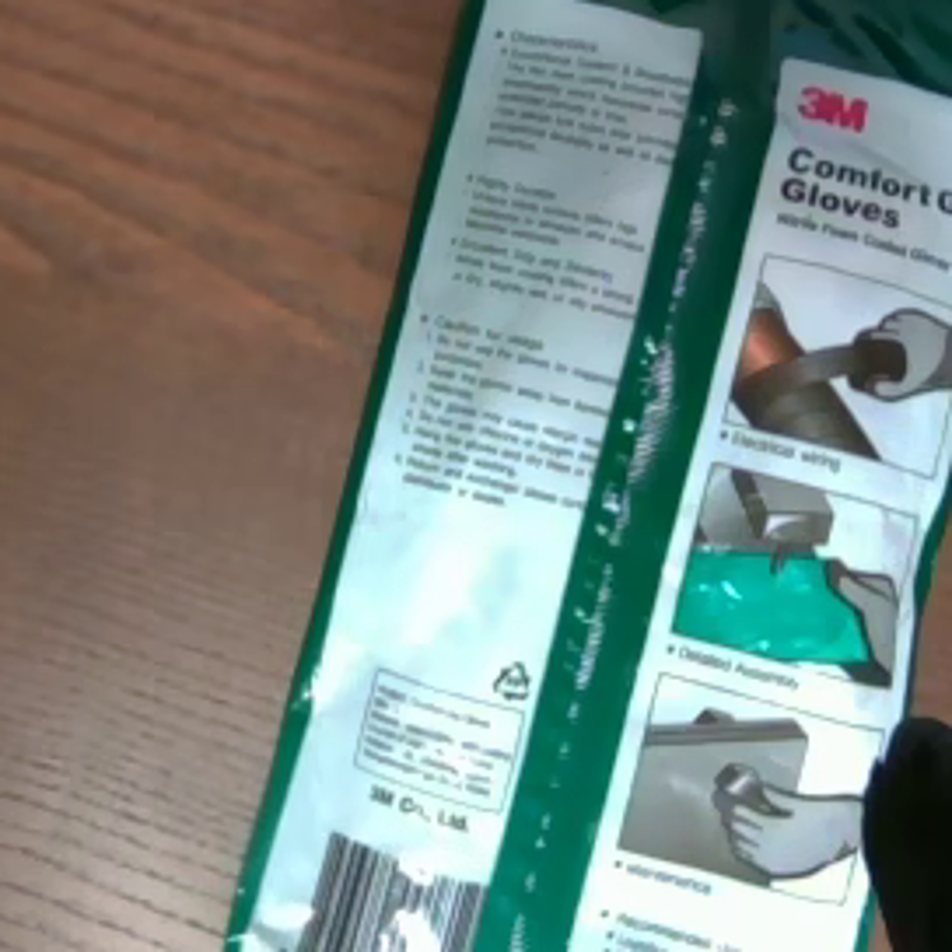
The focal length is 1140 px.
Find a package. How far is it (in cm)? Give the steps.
Position in the image: (754, 92)
Edges: (370, 408), (936, 541)
Size in pixels = √((936 − 370)² + (541 − 408)²) = 581 px
Actual size ≈ 12.9 cm
Distance = focal length × actual size / size in pixels = 1140 × 12.9 / 581 = 25.3 cm
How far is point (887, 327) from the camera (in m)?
0.250
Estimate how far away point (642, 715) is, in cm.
24.6
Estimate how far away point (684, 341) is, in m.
0.250
